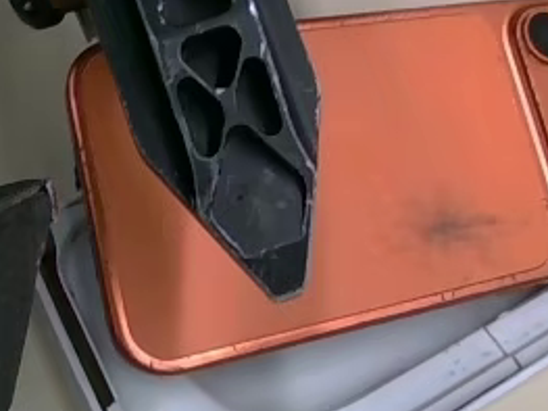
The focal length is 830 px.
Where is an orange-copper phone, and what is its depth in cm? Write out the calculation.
Location: (492, 130)
Opposite edges: (348, 16), (405, 313)
Size in pixels = sqrt((405 - 348)^2 + (313 - 16)^2) = 302 px
True size ≈ 7.1 cm
Depth = focal length * true size / size in pixels = 830 * 7.1 / 302 = 19.5 cm
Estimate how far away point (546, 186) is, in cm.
20.5
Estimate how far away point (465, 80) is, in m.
0.21
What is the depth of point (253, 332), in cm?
16.8
